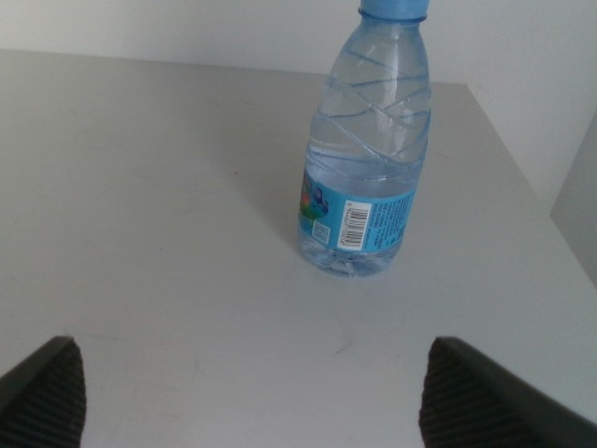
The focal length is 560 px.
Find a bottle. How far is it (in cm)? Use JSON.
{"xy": [370, 125], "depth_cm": 28.0}
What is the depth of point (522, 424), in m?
0.082
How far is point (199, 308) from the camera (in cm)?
31.8
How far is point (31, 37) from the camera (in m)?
0.622
